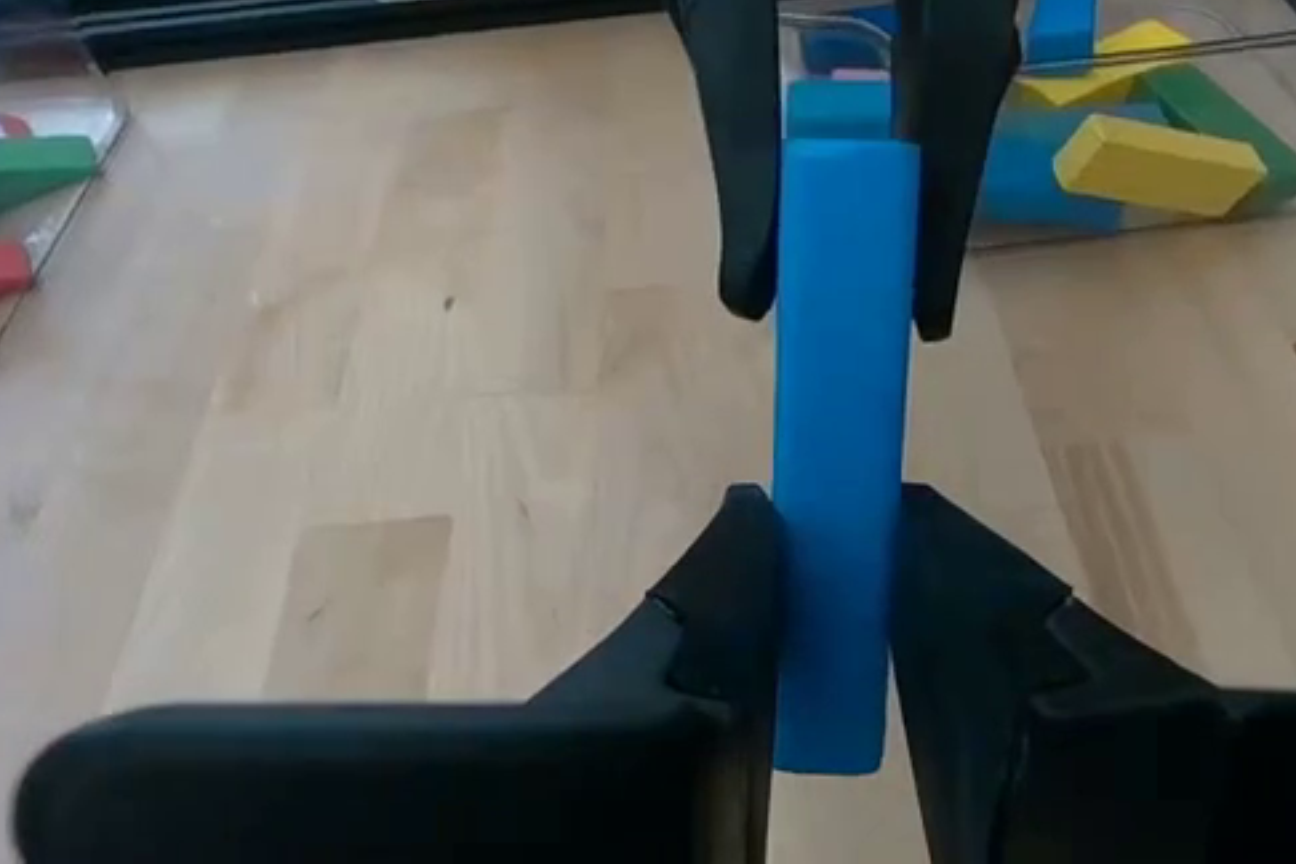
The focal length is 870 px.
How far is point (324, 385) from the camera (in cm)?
31.0
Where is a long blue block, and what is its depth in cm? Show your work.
Pixel: (852, 180)
Endpoints: (826, 773), (851, 141)
Apparent size = √((851 - 826)² + (773 - 141)²) = 632 px
Actual size ≈ 7.5 cm
Depth = focal length · actual size / apparent size = 870 · 7.5 / 632 = 10.3 cm
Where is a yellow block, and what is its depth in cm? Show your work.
Pixel: (1132, 161)
Endpoints: (1062, 148), (1252, 186)
Apparent size = √((1252 - 1062)² + (186 - 148)²) = 194 px
Actual size ≈ 7.2 cm
Depth = focal length · actual size / apparent size = 870 · 7.2 / 194 = 32.3 cm
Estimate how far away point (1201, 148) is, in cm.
30.4
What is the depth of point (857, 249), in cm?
9.6
